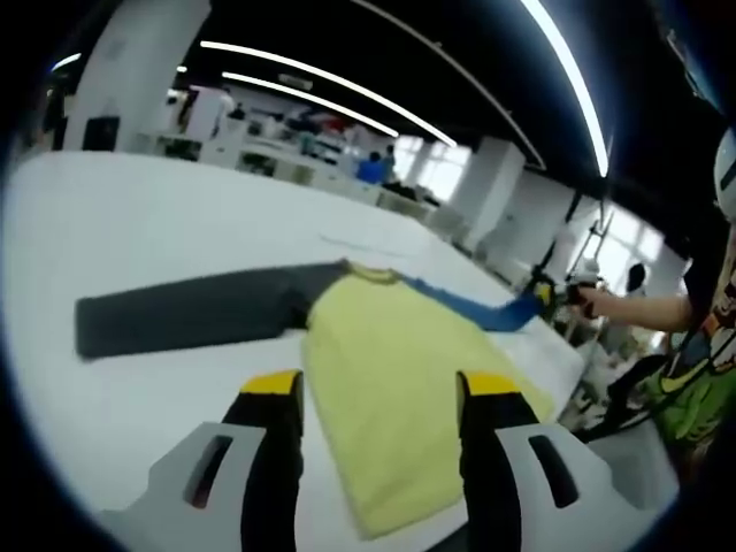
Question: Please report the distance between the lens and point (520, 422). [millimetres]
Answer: 61

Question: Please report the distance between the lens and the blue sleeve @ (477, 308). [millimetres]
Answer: 560

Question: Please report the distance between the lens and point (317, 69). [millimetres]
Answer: 3487

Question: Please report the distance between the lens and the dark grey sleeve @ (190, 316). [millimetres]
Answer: 204

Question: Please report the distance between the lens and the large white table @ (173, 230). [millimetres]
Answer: 314

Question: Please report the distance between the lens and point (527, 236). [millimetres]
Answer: 4115

